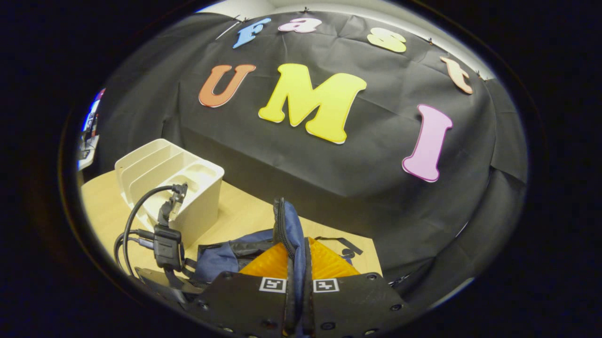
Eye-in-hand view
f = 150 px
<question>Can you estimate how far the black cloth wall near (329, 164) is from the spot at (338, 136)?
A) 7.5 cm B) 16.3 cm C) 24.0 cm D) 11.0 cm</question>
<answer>D)</answer>
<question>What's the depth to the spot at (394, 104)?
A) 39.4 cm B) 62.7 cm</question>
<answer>A)</answer>
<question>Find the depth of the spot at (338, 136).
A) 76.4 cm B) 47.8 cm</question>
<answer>B)</answer>
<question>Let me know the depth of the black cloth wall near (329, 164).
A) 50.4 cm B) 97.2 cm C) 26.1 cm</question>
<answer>A)</answer>
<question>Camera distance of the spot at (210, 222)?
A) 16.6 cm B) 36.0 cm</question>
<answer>B)</answer>
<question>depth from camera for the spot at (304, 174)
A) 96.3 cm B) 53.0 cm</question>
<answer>B)</answer>
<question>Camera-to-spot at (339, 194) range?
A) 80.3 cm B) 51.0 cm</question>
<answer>B)</answer>
